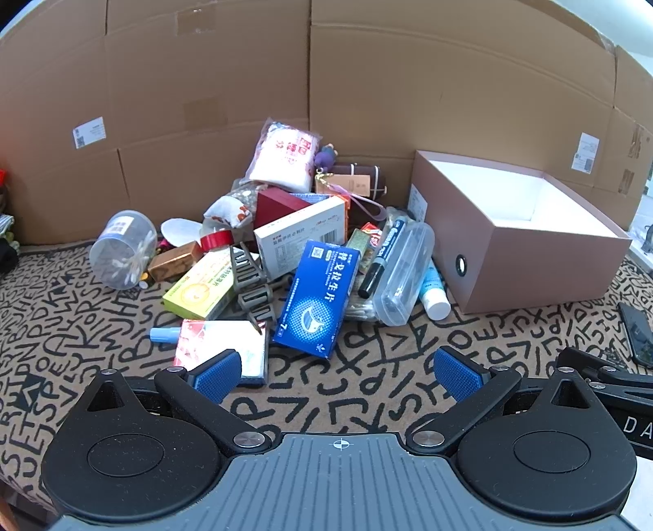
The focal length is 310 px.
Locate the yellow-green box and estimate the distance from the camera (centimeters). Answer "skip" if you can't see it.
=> 200,288, 32.8 cm
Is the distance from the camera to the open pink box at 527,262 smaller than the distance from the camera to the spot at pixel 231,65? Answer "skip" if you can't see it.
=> yes
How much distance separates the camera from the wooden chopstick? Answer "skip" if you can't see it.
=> skip
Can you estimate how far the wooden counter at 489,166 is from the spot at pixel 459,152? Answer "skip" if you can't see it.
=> skip
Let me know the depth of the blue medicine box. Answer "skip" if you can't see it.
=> Roughly 29.2 cm.
